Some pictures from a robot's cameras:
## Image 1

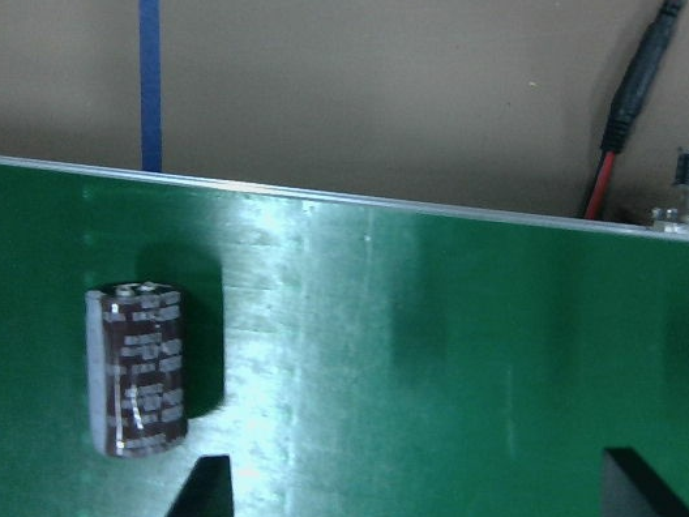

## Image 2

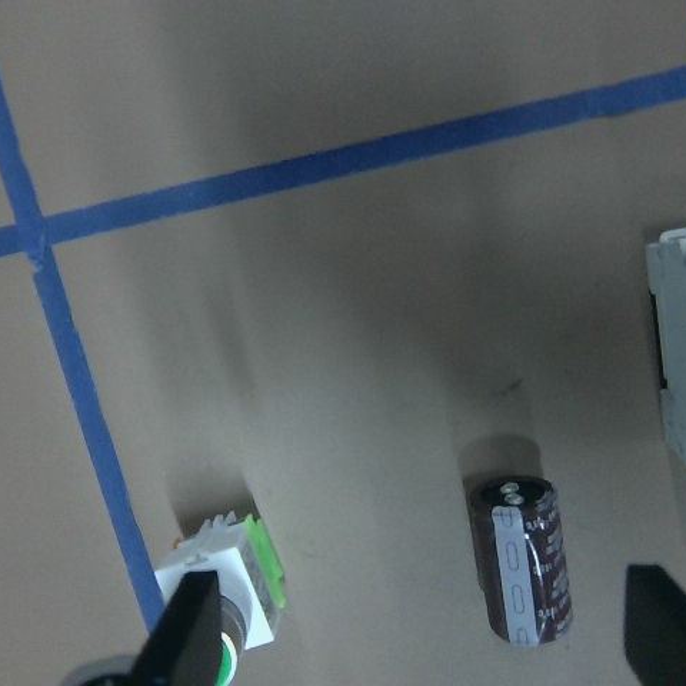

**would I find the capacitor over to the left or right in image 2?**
right

